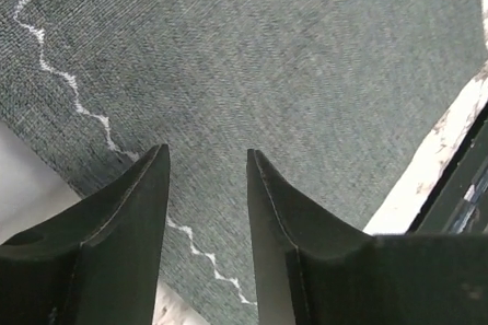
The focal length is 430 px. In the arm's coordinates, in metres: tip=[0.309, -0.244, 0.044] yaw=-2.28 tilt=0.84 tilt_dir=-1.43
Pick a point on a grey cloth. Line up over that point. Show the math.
Grey cloth: at (282, 7)
Where the gripper would land: (169, 138)
Offset right in the picture ≈ 0.060 m
Offset up in the picture ≈ 0.047 m
Picture right, in the arm's axes = (cos(yaw), sin(yaw)) = (cos(-2.28), sin(-2.28)) = (-0.651, -0.759)
Picture up, in the arm's axes = (-sin(yaw), cos(yaw)) = (0.759, -0.651)
Move = offset right × picture right + offset up × picture up = 0.060 × (-0.651, -0.759) + 0.047 × (0.759, -0.651) = (-0.003, -0.076) m
Goal = tip + move = (0.309, -0.244) + (-0.003, -0.076) = (0.306, -0.320) m
Length of the move = √((-0.003)² + (-0.076)²) = 0.076 m
Lined up to begin with (within 0.02 m)? 0.076 ≥ 0.02, so no
